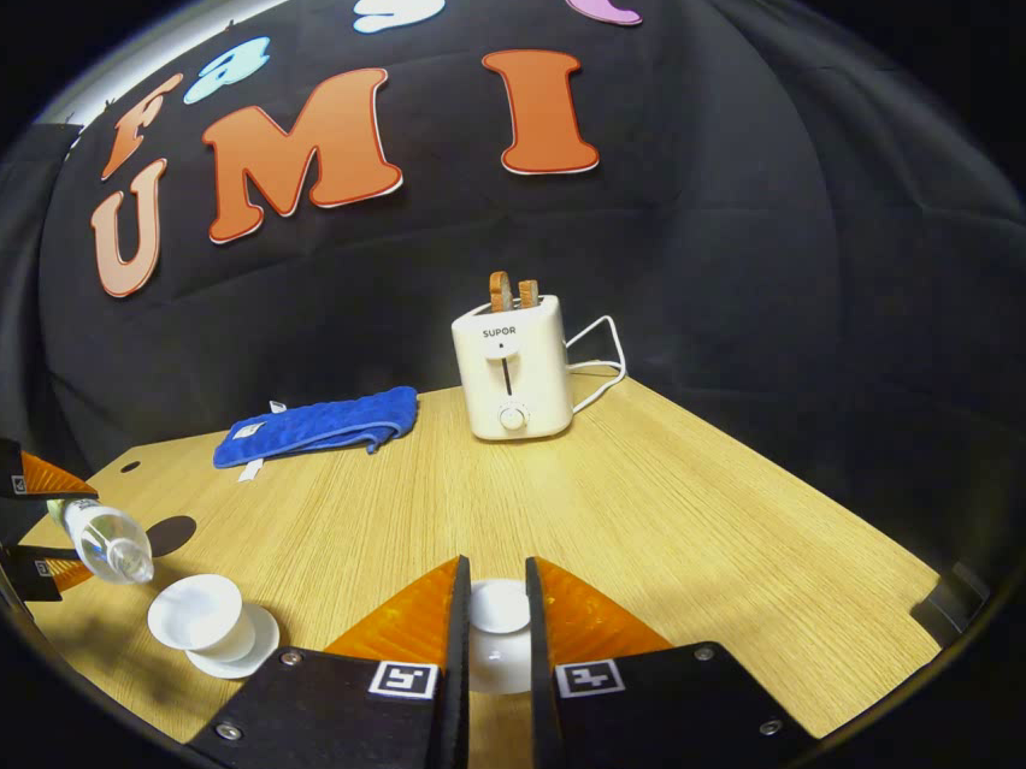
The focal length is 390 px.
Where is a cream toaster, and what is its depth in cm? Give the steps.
Pixel: (513, 366)
Edge pixels: (462, 379), (566, 361)
Apparent size = √((566 − 462)² + (379 − 361)²) = 106 px
Real size ≈ 12.0 cm
Distance = focal length × real size ÷ apparent size = 390 × 12.0 ÷ 106 = 44.2 cm
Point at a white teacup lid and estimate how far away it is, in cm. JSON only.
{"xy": [499, 617], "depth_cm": 11.2}
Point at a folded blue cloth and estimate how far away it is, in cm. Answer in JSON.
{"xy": [320, 425], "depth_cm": 53.9}
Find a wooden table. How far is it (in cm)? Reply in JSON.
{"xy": [682, 527], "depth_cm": 24.1}
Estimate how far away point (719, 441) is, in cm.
34.5
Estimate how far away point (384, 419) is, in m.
0.542
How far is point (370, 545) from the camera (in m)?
0.290
